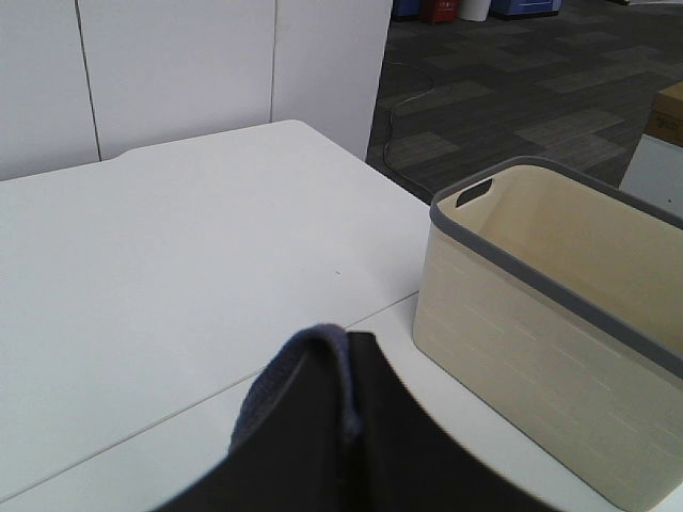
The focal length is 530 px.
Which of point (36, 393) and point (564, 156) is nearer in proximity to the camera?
point (36, 393)

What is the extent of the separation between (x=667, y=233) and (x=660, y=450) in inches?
10.60

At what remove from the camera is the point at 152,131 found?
1.072 m

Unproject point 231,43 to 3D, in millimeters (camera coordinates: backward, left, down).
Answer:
(-1093, 224, -392)

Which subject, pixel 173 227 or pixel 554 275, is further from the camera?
pixel 173 227

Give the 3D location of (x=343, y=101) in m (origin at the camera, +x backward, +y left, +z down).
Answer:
(-1.413, -0.010, -0.351)

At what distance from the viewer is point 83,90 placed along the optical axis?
94.4cm

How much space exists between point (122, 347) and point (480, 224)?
486 millimetres

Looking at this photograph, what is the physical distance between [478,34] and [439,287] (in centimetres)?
473.4

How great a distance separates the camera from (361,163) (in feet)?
3.617

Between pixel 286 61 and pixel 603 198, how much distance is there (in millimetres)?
790

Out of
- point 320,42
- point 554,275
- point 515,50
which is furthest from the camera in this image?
point 515,50

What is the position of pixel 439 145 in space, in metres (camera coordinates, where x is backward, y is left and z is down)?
(-2.845, -0.539, -0.470)

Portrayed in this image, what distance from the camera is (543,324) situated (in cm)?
52.2

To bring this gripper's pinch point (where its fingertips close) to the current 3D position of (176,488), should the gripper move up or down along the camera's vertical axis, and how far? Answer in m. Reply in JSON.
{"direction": "down", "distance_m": 0.213}

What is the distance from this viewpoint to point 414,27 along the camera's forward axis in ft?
15.768

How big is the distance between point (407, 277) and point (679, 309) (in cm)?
34.9

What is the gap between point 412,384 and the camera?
0.640 metres

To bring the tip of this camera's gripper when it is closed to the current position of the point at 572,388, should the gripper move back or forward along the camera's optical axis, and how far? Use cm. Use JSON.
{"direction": "forward", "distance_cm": 40.5}

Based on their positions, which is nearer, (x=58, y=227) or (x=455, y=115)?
(x=58, y=227)

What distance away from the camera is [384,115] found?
3119mm

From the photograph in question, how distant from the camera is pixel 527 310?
53.0cm

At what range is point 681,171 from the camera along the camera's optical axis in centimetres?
181.5

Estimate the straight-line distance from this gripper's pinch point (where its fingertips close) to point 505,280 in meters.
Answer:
0.448

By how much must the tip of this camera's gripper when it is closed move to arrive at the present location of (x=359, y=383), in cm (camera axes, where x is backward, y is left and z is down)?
(2.6, -0.4, -0.5)

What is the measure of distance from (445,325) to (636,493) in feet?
0.799

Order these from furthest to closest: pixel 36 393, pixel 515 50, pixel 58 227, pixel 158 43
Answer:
pixel 515 50 > pixel 158 43 > pixel 58 227 > pixel 36 393
